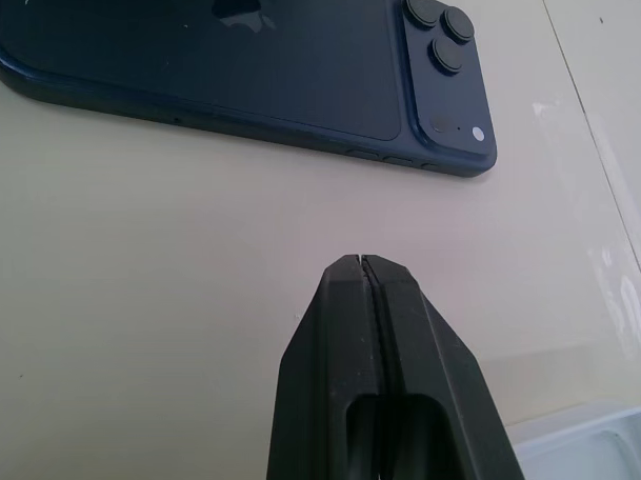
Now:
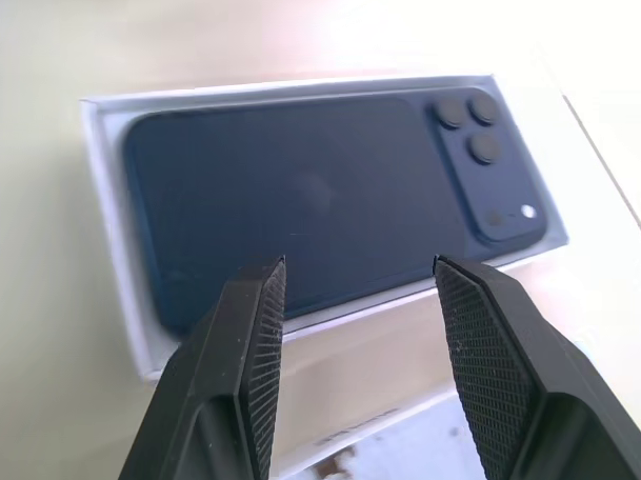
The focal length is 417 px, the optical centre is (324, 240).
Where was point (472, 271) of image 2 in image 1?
on the gripper
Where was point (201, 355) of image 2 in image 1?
on the gripper
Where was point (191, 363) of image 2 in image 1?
on the gripper
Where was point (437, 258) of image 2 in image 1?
on the gripper
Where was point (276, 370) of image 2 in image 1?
on the gripper
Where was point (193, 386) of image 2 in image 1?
on the gripper
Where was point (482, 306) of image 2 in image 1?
on the gripper
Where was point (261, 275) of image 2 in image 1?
on the gripper
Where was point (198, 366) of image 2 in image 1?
on the gripper
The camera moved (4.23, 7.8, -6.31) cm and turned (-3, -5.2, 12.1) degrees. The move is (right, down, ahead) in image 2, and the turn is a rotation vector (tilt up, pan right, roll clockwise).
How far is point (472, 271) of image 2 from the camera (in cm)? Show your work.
Same point in image 1: it moves with the camera, so can't triangulate
Depth ~ 8.1 cm
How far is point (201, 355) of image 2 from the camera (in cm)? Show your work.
Same point in image 1: it moves with the camera, so can't triangulate
Depth ~ 6.2 cm
